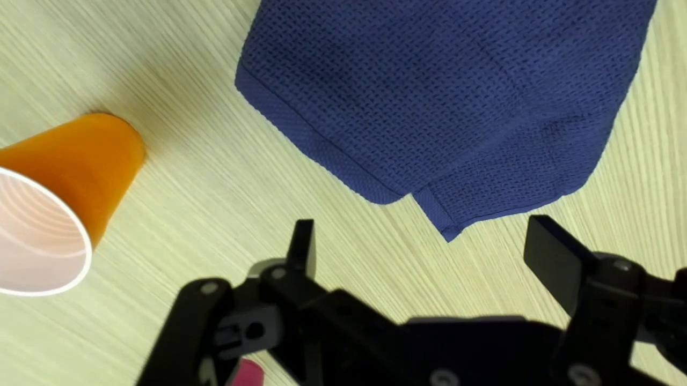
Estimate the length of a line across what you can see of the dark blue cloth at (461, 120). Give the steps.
Real size ≈ 22.7 cm
Edges: (270, 120), (613, 120)
Size in pixels = 613 − 270 = 343 px
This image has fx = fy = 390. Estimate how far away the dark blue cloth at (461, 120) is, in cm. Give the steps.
Distance = focal length × real size ÷ size in pixels = 390 × 22.7 ÷ 343 = 25.8 cm
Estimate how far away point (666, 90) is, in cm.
30.6
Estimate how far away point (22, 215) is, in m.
0.265
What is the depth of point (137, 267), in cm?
38.8
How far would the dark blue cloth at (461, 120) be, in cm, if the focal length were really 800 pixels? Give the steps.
Distance = focal length × real size ÷ size in pixels = 800 × 22.7 ÷ 343 = 52.9 cm
